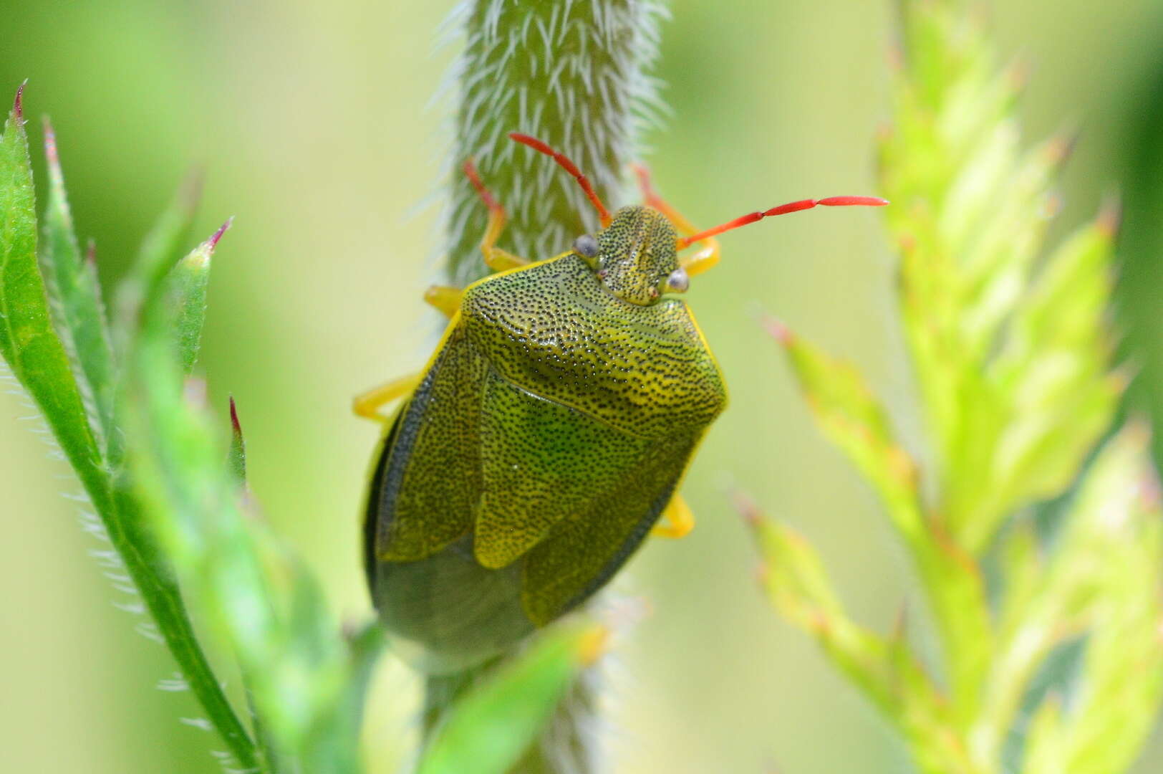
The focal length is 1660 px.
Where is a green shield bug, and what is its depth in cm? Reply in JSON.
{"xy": [541, 427], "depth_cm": 3.6}
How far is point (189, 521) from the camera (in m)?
0.022
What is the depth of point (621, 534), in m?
0.037
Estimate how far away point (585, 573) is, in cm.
3.7
